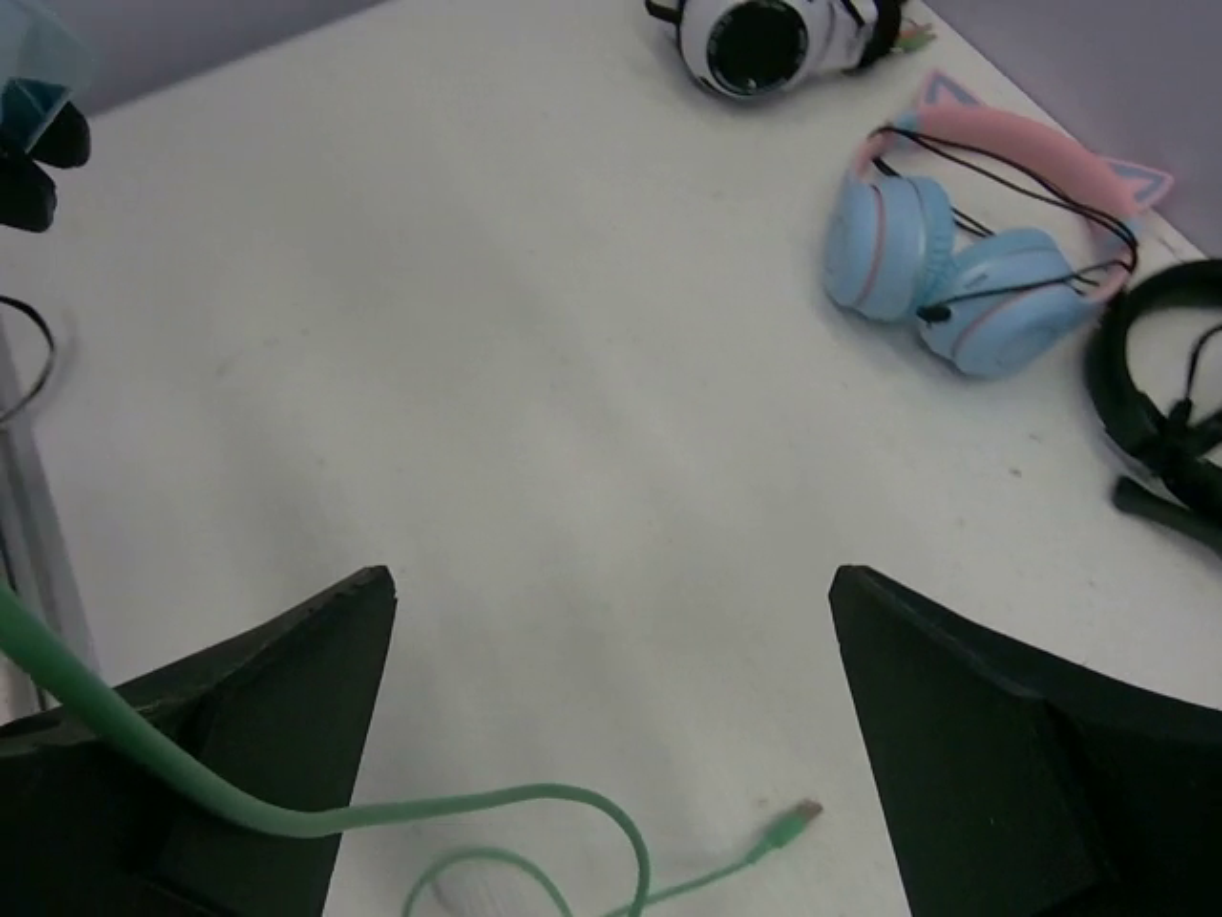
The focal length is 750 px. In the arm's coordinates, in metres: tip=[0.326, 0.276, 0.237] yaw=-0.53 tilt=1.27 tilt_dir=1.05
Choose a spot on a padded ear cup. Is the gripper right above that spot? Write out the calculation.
Padded ear cup: at (995, 333)
Spot straight below the gripper: (630, 719)
Offset right in the image ≈ 0.197 m
Offset up in the image ≈ 0.184 m
Image right, in the arm's axes = (cos(yaw), sin(yaw)) = (cos(-0.53), sin(-0.53)) = (0.863, -0.506)
Image up, in the arm's axes = (-sin(yaw), cos(yaw)) = (0.506, 0.863)
Move = offset right × image right + offset up × image up = 0.197 × (0.863, -0.506) + 0.184 × (0.506, 0.863) = (0.263, 0.059) m
Goal = tip + move = (0.326, 0.276) + (0.263, 0.059) = (0.589, 0.335) m
Length of the move = √(0.263² + 0.059²) = 0.270 m
Lined up (within 0.02 m)? 0.270 ≥ 0.02, so no
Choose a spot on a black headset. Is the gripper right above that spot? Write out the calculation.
Black headset: at (1165, 444)
Spot straight below the gripper: (630, 719)
Offset right in the image ≈ 0.279 m
Offset up in the image ≈ 0.125 m
Image right, in the arm's axes = (cos(yaw), sin(yaw)) = (cos(-0.53), sin(-0.53)) = (0.863, -0.506)
Image up, in the arm's axes = (-sin(yaw), cos(yaw)) = (0.506, 0.863)
Move = offset right × image right + offset up × image up = 0.279 × (0.863, -0.506) + 0.125 × (0.506, 0.863) = (0.304, -0.033) m
Goal = tip + move = (0.326, 0.276) + (0.304, -0.033) = (0.630, 0.243) m
Length of the move = √(0.304² + (-0.033)²) = 0.306 m
Lined up (within 0.02 m)? 0.306 ≥ 0.02, so no
